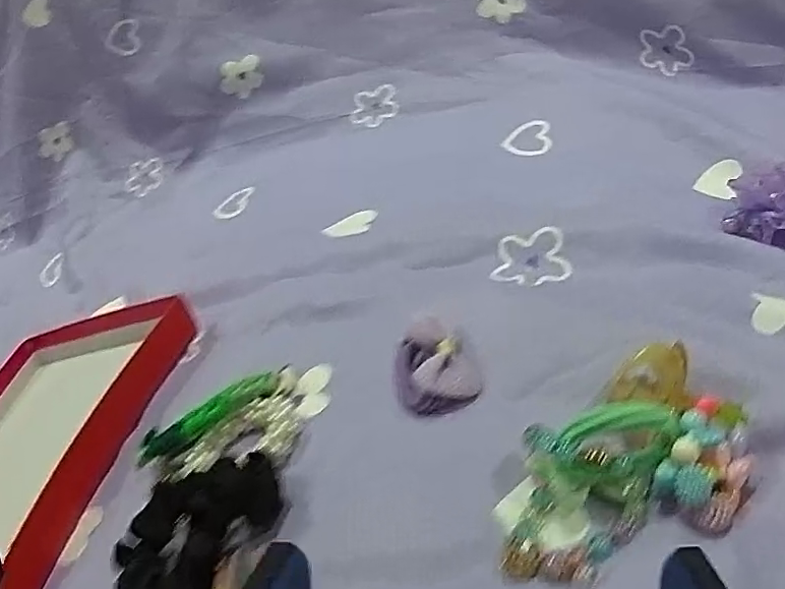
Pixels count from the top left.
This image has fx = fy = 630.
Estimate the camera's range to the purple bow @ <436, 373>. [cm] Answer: about 27.5 centimetres
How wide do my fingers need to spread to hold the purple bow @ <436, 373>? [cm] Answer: about 3.6 centimetres
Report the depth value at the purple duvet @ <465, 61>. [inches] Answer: about 18.6 inches
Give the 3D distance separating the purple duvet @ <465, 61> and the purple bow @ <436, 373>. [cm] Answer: about 33.2 centimetres
